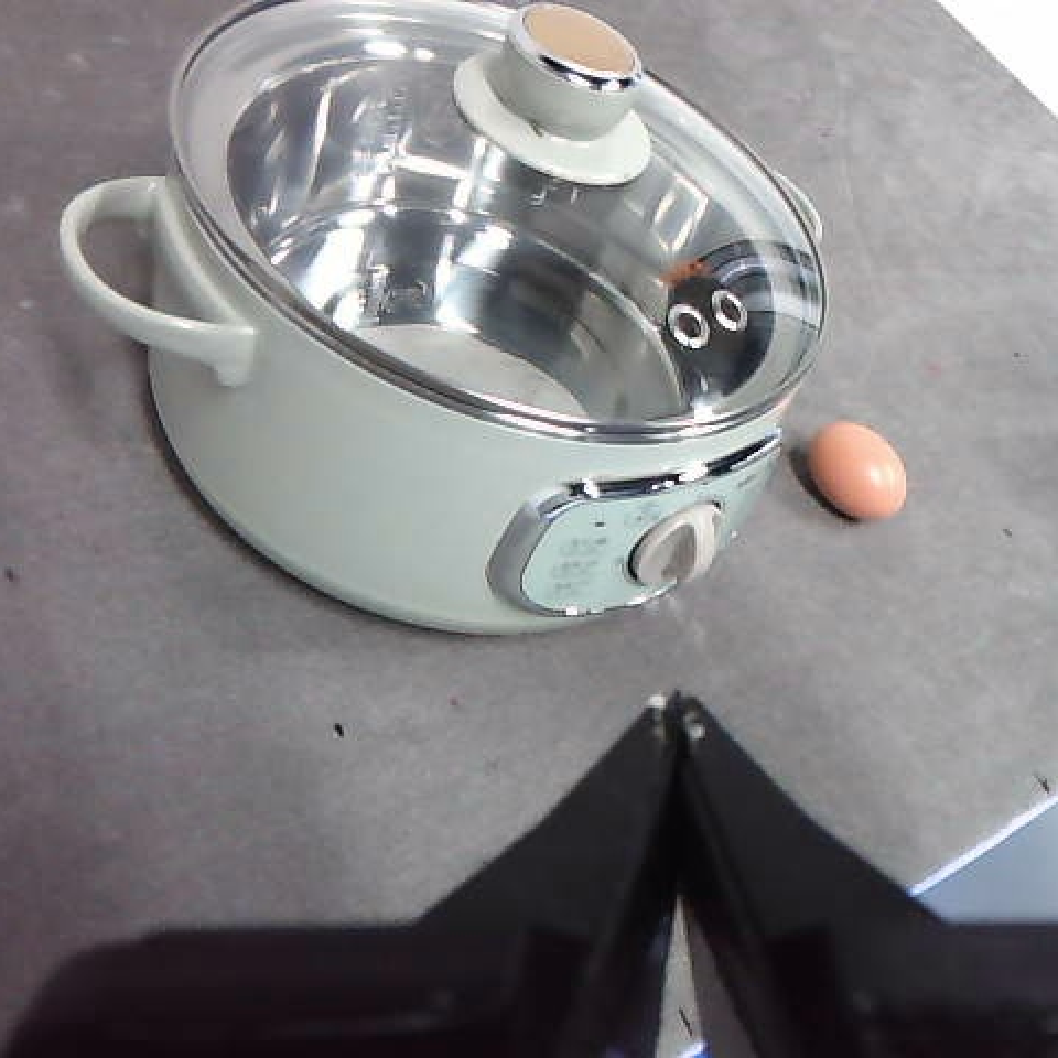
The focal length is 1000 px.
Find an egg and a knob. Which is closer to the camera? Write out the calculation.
Egg: at (858, 468), depth ≈ 52.1 cm
Knob: at (675, 552), depth ≈ 35.6 cm
Depths: 35.6 < 52.1
Closer: knob
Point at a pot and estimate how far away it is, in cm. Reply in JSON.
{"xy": [479, 320], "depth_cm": 48.5}
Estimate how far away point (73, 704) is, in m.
0.330
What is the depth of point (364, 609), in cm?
37.1
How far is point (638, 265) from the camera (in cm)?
45.9
